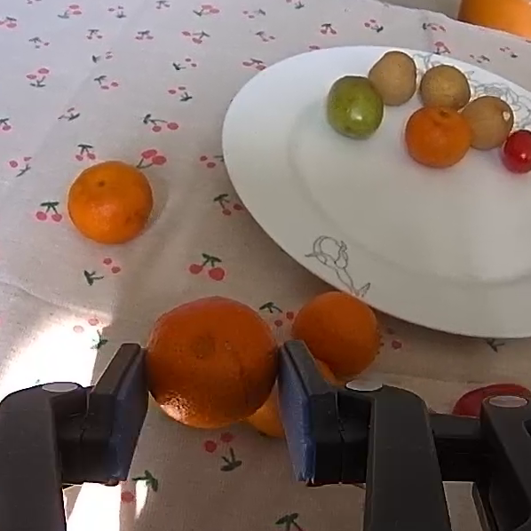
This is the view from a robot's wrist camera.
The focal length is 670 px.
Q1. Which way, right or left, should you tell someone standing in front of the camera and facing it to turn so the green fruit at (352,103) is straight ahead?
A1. left

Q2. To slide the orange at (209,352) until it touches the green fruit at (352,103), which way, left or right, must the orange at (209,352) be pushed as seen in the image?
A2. right

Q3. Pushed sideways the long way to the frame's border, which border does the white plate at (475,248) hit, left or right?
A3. left

